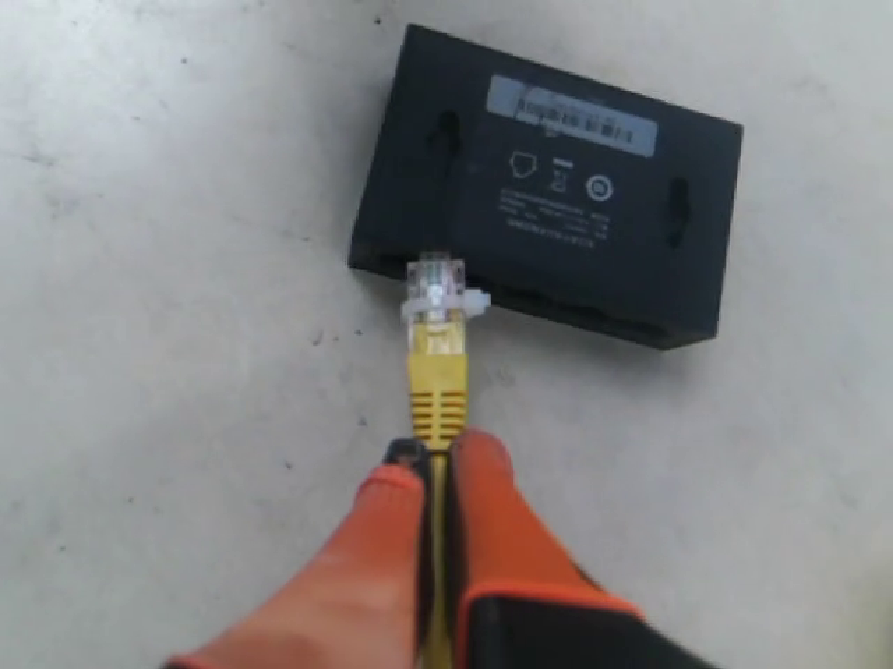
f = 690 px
What's the end-to-end length of the white label? (in mm)
39mm

I want to know how far the black network box is from the camera. (in mm)
149mm

